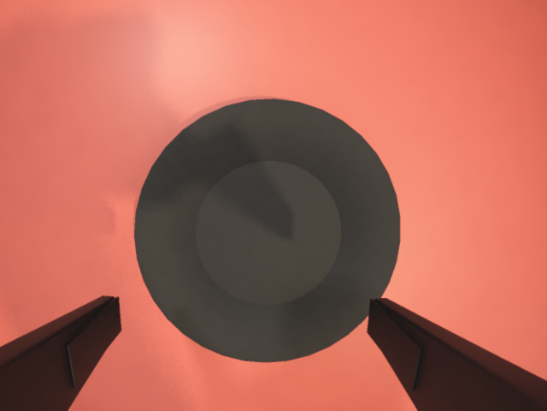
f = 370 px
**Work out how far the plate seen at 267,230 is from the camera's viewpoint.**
Around 211 mm

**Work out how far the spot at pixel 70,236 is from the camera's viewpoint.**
Around 205 mm

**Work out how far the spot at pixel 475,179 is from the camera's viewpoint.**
Around 223 mm

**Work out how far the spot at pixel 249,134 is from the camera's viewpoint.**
Around 197 mm

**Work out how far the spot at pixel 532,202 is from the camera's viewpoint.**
Around 230 mm

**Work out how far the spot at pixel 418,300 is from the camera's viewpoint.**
Around 228 mm

